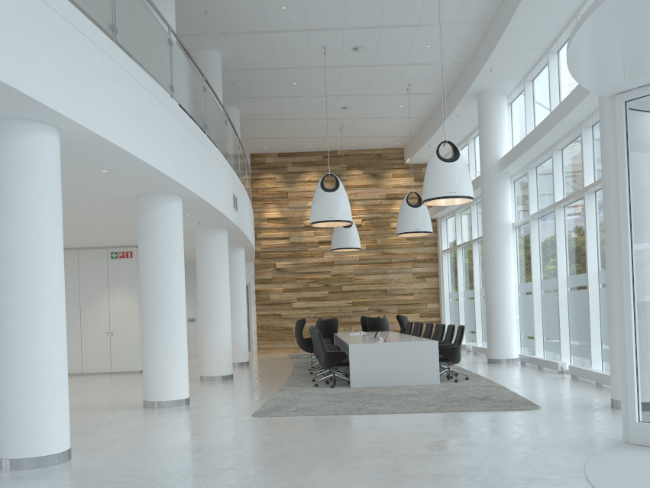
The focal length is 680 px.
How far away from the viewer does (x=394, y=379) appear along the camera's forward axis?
1114cm

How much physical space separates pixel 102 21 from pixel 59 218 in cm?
221

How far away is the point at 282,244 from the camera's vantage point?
22.7m

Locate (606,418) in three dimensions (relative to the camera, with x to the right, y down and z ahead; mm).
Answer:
(3076, 1908, 7240)

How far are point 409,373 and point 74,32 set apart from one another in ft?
23.8

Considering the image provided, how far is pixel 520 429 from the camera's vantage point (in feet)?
22.3

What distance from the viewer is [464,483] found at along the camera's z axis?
4751mm

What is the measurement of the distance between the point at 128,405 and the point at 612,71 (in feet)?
25.7

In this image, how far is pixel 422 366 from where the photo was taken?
11.2 m

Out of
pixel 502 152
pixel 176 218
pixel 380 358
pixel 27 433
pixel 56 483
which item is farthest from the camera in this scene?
pixel 502 152

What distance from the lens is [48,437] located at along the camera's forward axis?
234 inches

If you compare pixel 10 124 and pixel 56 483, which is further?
pixel 10 124

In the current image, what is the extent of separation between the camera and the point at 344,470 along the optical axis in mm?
5299

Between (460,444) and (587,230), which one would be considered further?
(587,230)

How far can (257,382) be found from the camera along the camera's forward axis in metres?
12.7

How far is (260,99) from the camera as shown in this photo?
1743cm

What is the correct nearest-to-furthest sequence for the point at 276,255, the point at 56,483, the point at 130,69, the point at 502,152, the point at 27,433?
the point at 56,483 → the point at 27,433 → the point at 130,69 → the point at 502,152 → the point at 276,255

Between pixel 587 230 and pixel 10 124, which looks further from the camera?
pixel 587 230

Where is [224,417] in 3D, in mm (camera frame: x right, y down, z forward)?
(-1282, 2199, 8453)

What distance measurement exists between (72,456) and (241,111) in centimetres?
1320

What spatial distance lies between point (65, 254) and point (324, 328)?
6.80 meters

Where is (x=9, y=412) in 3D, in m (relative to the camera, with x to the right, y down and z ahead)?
(-2.77, 1.48, 5.85)

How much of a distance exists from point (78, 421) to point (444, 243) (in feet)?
51.6
